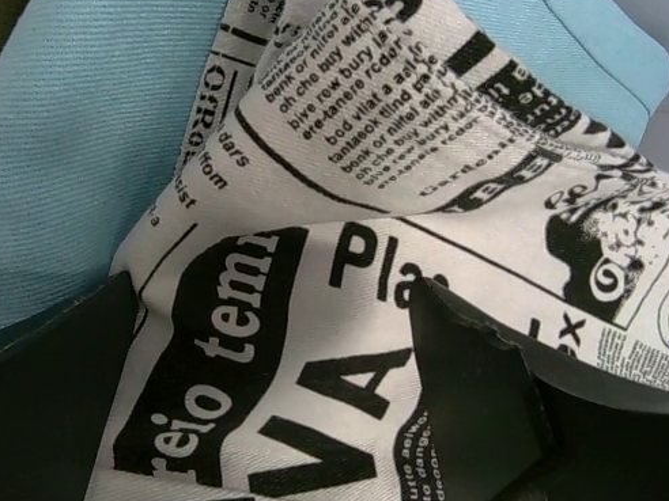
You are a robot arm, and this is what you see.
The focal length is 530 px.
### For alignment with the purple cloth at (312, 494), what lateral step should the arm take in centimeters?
Not in view

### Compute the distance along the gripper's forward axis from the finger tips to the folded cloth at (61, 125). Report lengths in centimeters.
1.3 cm

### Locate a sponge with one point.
No sponge in this image

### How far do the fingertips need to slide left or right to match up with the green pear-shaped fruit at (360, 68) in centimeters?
Not visible

